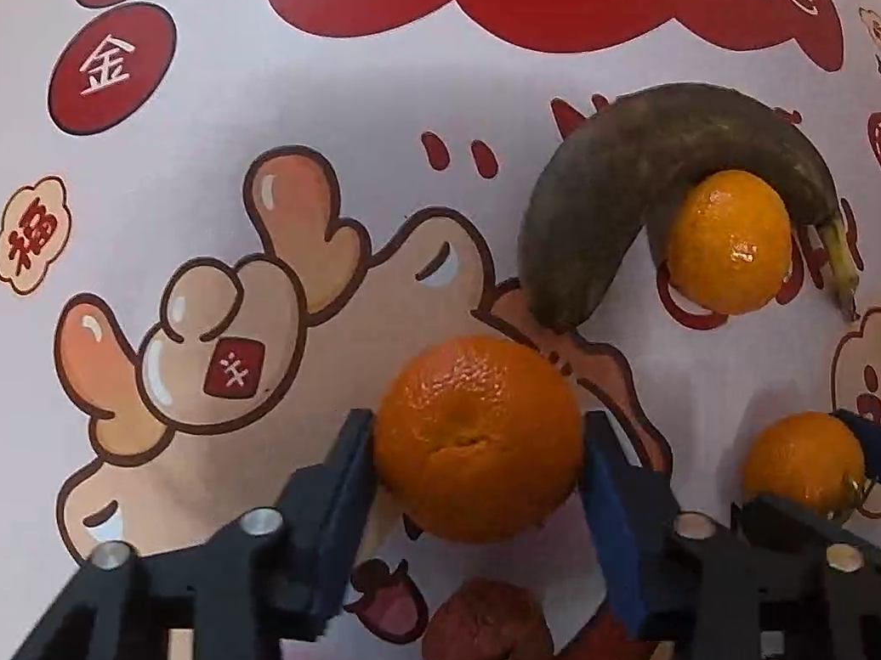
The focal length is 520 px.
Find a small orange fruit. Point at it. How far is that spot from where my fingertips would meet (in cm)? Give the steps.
Where the fingertips would meet: at (468, 430), depth ~ 13.1 cm
Small orange fruit: at (480, 425), depth ~ 9.7 cm
Ahead = object depth - fingertip depth = 9.7 - 13.1 = -3.4 cm
Right of the fingertips ~ 0.2 cm
Down from the fingertips ~ -1.0 cm
Total distance = sqrt(ahead**2 + right**2 + down**2) = sqrt((-3.4)**2 + 0.2**2 + (-1.0)**2) = 3.5 cm
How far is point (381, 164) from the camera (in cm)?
14.9
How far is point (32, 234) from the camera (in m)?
0.124
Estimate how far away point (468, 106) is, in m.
0.159
